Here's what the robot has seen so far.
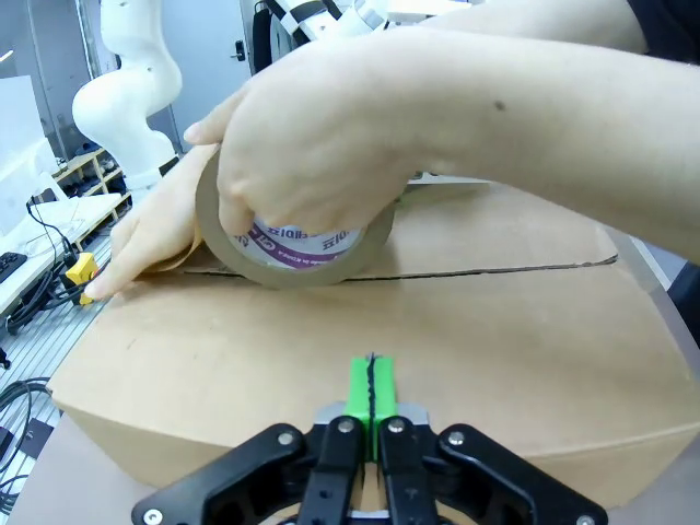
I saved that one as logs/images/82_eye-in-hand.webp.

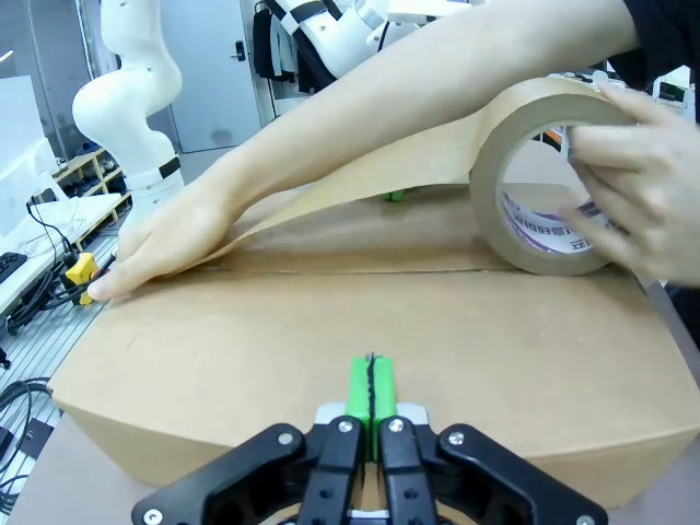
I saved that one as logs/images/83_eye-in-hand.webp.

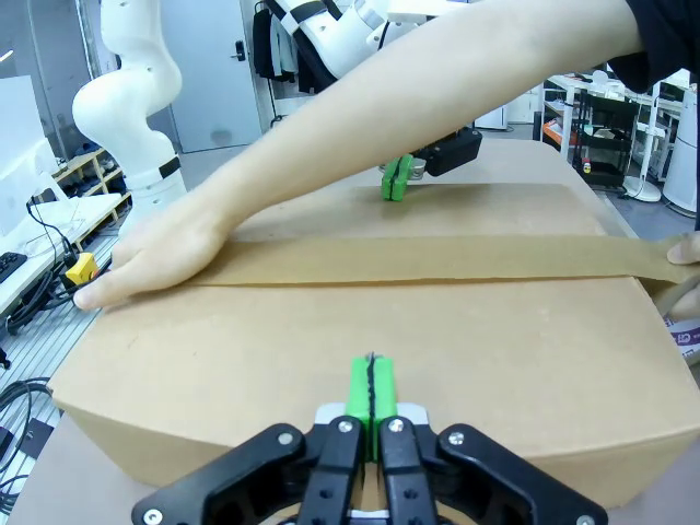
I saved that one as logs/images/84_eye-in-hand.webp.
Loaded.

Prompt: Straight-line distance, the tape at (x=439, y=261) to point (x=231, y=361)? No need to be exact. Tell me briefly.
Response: The real-world distance between the tape at (x=439, y=261) and point (x=231, y=361) is approximately 137 mm.

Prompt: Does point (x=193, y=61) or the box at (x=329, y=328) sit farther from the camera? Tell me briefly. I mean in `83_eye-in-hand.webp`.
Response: From the camera's viewpoint, the farther of point (x=193, y=61) and the box at (x=329, y=328) is point (x=193, y=61).

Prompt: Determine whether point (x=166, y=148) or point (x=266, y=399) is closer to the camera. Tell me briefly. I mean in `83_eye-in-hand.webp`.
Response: Looking at point (x=166, y=148) and point (x=266, y=399), what sits nearer the lens is point (x=266, y=399).

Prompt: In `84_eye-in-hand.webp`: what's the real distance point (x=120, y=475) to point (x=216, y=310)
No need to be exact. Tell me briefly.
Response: The direct distance between point (x=120, y=475) and point (x=216, y=310) works out to 166 mm.

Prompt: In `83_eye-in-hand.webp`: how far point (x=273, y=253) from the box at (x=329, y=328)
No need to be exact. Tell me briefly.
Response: distance from point (x=273, y=253) to the box at (x=329, y=328) is roughly 109 mm

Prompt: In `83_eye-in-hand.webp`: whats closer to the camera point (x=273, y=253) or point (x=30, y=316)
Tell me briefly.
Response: Between point (x=273, y=253) and point (x=30, y=316), the one more in the foreground is point (x=273, y=253).

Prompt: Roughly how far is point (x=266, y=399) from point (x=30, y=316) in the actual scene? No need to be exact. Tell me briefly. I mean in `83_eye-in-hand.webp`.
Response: As the crow flies, point (x=266, y=399) to point (x=30, y=316) is 747 mm.

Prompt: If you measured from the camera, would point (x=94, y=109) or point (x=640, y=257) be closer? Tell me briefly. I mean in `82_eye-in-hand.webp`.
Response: Of point (x=94, y=109) and point (x=640, y=257), the shallower in depth is point (x=640, y=257).

